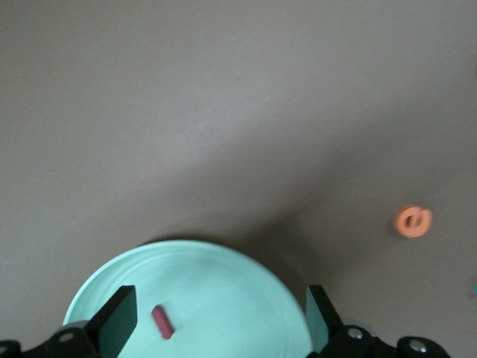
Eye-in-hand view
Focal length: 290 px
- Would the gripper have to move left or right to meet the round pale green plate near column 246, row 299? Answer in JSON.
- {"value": "right"}
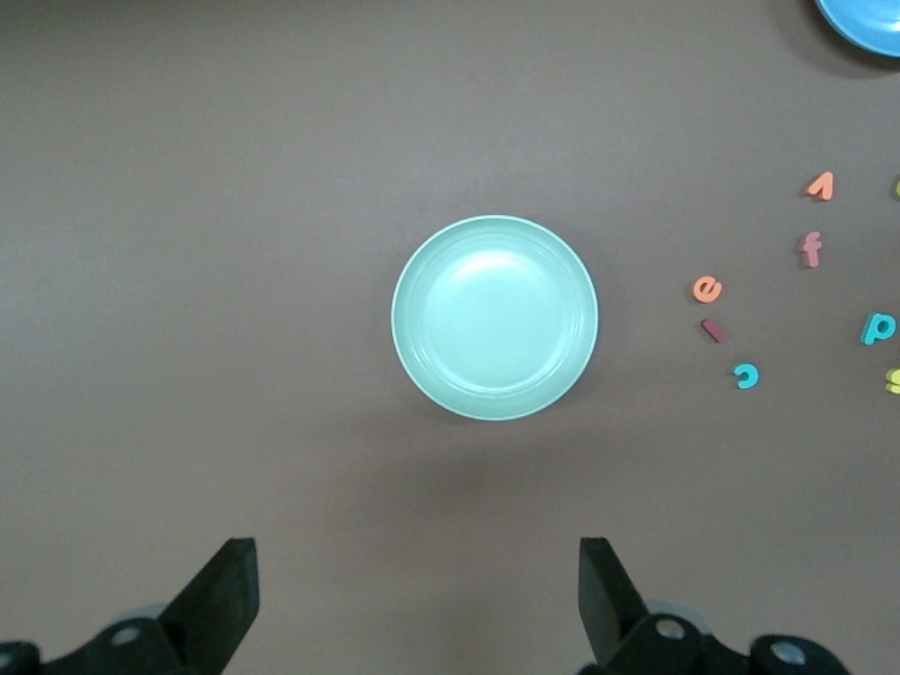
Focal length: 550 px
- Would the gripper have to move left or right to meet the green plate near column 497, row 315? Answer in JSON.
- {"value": "right"}
